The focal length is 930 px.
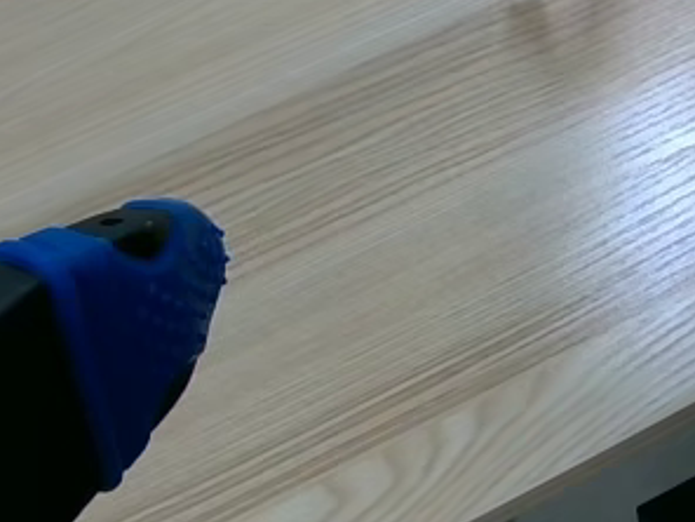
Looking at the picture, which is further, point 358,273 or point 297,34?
point 297,34

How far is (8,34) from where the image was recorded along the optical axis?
18.87 inches

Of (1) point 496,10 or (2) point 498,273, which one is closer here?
(2) point 498,273

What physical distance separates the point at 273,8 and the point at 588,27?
5.87 inches

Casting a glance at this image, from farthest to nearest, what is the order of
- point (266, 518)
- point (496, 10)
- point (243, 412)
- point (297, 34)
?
point (297, 34)
point (496, 10)
point (243, 412)
point (266, 518)

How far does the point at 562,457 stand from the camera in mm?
289

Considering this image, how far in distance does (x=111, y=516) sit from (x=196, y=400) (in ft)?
0.148

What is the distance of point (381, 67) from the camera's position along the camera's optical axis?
15.61 inches

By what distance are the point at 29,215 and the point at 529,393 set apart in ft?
0.750

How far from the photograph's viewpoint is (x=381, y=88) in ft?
1.282

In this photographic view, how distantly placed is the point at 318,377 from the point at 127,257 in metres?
0.234

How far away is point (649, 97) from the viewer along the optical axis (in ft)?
1.140

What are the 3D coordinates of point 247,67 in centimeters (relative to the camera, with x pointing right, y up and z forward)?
(-4.3, 8.7, 41.9)

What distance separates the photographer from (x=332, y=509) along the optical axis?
0.305 metres

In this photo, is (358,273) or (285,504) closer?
(285,504)

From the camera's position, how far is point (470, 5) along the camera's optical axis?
1.315 feet

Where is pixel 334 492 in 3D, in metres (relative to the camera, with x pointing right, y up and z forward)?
(-0.003, -0.075, 0.308)

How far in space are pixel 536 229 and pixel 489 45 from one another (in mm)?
96

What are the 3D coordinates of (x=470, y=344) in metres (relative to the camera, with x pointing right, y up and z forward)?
(0.043, -0.029, 0.319)

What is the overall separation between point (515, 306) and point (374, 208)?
0.236 ft

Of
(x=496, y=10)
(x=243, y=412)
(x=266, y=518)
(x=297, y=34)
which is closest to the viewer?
(x=266, y=518)

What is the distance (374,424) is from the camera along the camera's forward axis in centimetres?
31.5

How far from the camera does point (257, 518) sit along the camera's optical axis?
12.25 inches
